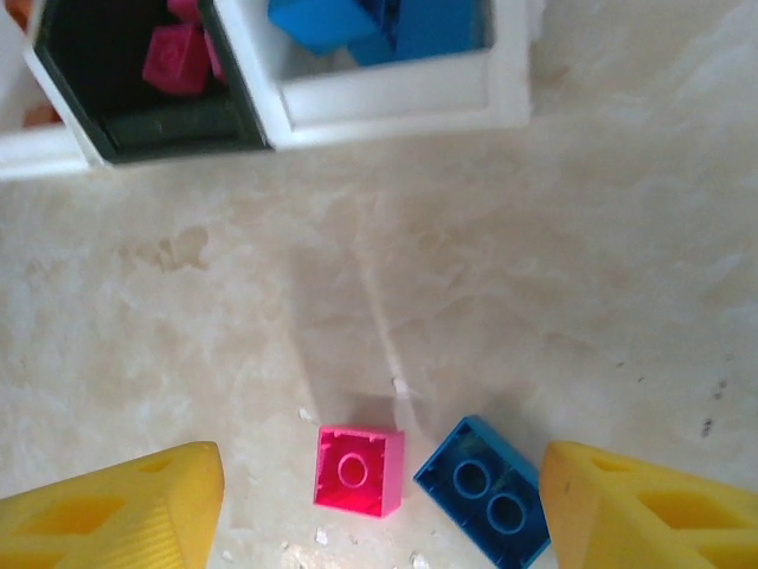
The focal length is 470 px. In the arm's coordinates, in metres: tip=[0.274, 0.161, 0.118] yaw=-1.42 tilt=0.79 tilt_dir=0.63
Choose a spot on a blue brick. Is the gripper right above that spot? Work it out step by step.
Blue brick: at (477, 477)
Where the gripper would land: (482, 434)
Offset right in the image ≈ -0.002 m
Offset up in the image ≈ -0.016 m
Image right, in the arm's axes = (cos(yaw), sin(yaw)) = (cos(-1.42), sin(-1.42)) = (0.150, -0.989)
Image up, in the arm's axes = (-sin(yaw), cos(yaw)) = (0.989, 0.150)
Move = offset right × image right + offset up × image up = -0.002 × (0.150, -0.989) + (-0.016) × (0.989, 0.150) = (-0.016, 0.000) m
Goal = tip + move = (0.274, 0.161) + (-0.016, 0.000) = (0.258, 0.161) m
Distance to move = √((-0.016)² + 0.000²) = 0.016 m
Lined up (within 0.02 m)? 0.016 < 0.02, so yes
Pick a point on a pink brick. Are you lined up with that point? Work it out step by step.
Pink brick: at (178, 64)
Where the gripper would land: (482, 434)
Offset right in the image ≈ -0.166 m
Offset up in the image ≈ 0.207 m
Image right, in the arm's axes = (cos(yaw), sin(yaw)) = (cos(-1.42), sin(-1.42)) = (0.150, -0.989)
Image up, in the arm's axes = (-sin(yaw), cos(yaw)) = (0.989, 0.150)
Move = offset right × image right + offset up × image up = -0.166 × (0.150, -0.989) + 0.207 × (0.989, 0.150) = (0.180, 0.195) m
Goal = tip + move = (0.274, 0.161) + (0.180, 0.195) = (0.454, 0.356) m
Distance to move = √(0.180² + 0.195²) = 0.265 m
Lined up (within 0.02 m)? 0.265 ≥ 0.02, so no
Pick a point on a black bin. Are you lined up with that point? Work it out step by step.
Black bin: at (92, 42)
Where the gripper would land: (482, 434)
Offset right in the image ≈ -0.191 m
Offset up in the image ≈ 0.205 m
Image right, in the arm's axes = (cos(yaw), sin(yaw)) = (cos(-1.42), sin(-1.42)) = (0.150, -0.989)
Image up, in the arm's axes = (-sin(yaw), cos(yaw)) = (0.989, 0.150)
Move = offset right × image right + offset up × image up = -0.191 × (0.150, -0.989) + 0.205 × (0.989, 0.150) = (0.174, 0.220) m
Goal = tip + move = (0.274, 0.161) + (0.174, 0.220) = (0.448, 0.381) m
Distance to move = √(0.174² + 0.220²) = 0.280 m
Lined up (within 0.02 m)? 0.280 ≥ 0.02, so no
